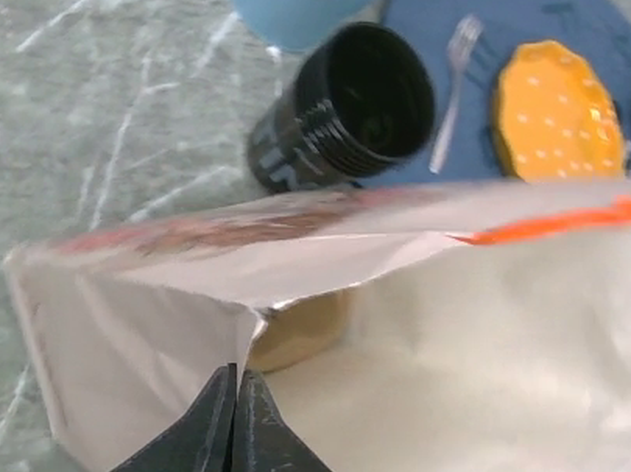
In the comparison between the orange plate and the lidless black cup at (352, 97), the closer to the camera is the lidless black cup.
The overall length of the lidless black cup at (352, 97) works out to 13.1 centimetres.
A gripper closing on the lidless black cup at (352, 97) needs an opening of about 7.9 centimetres.
